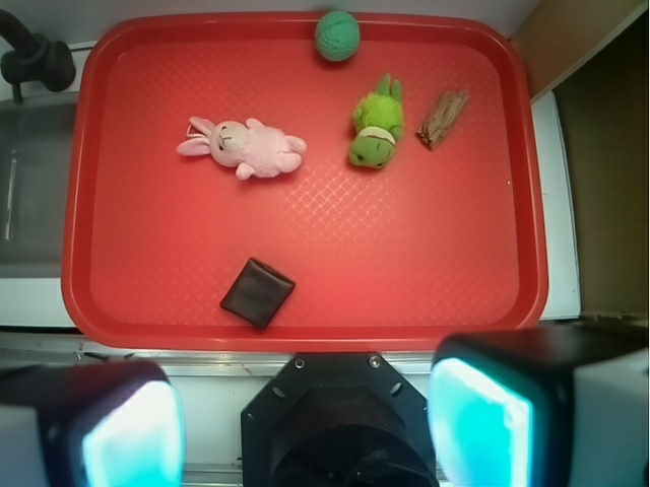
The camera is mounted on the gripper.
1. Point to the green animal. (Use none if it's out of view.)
(377, 135)
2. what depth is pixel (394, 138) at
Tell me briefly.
About 27 cm.
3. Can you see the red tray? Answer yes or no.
Yes
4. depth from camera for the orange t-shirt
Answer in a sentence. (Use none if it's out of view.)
none
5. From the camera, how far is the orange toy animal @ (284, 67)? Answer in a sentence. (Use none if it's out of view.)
none
